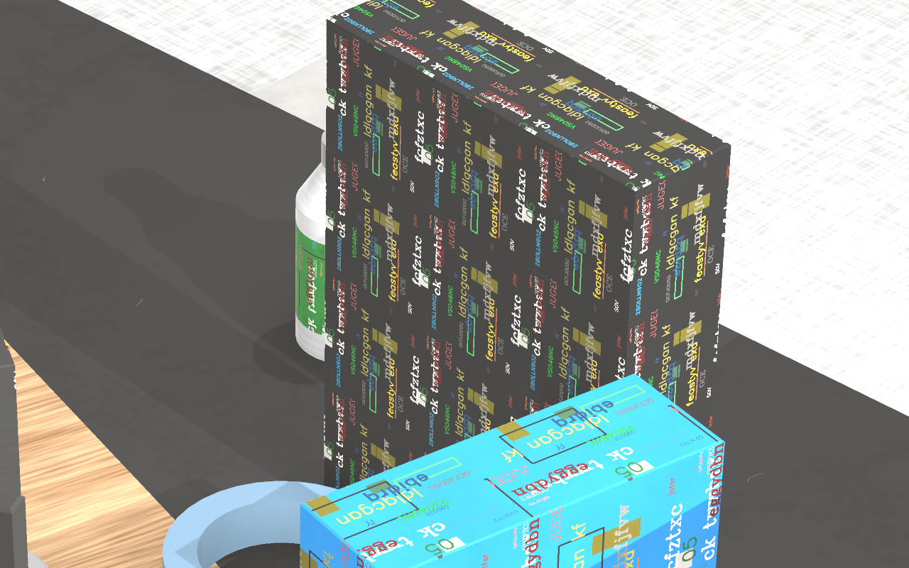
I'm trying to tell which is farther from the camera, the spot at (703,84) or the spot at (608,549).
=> Of the spot at (703,84) and the spot at (608,549), the more remote from the camera is the spot at (703,84).
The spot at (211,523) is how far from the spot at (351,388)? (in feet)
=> The distance separating the spot at (351,388) and the spot at (211,523) is roughly 0.3 ft.
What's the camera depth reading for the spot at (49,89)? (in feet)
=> From the lens, the spot at (49,89) is about 7.2 ft away.
